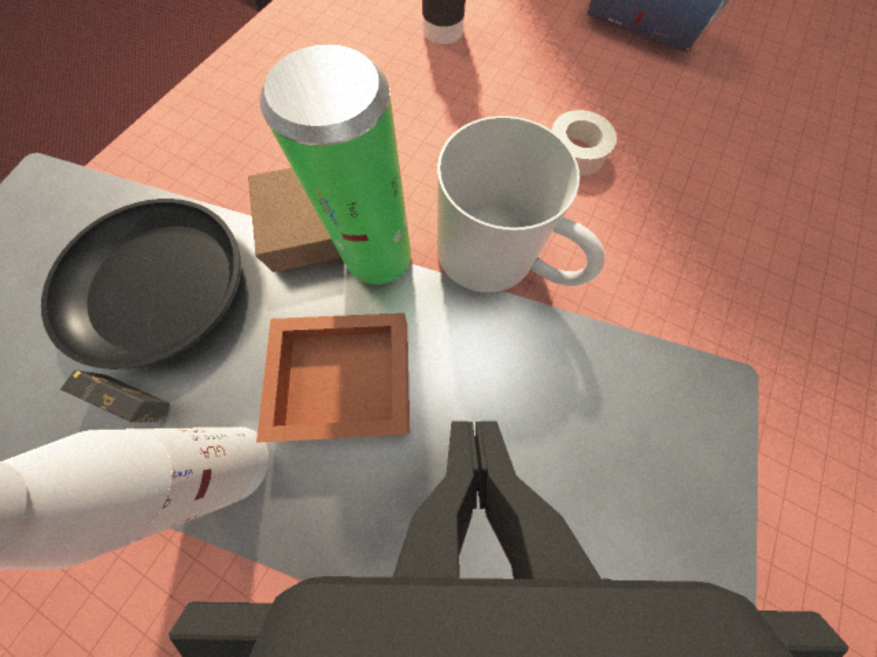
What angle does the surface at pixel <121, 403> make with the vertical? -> 90°
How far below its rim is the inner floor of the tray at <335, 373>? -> 1.7cm
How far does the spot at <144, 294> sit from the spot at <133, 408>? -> 9.2cm
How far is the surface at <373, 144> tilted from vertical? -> 0°
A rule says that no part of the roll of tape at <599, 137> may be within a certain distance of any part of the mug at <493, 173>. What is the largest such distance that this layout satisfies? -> 6.7cm
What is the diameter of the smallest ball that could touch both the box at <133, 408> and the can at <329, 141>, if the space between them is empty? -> 15.4cm
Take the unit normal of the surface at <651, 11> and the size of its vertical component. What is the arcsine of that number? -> 5°
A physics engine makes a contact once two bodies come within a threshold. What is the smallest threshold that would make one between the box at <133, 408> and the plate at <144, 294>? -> 0.4cm
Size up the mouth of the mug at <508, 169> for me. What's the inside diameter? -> 7.9cm
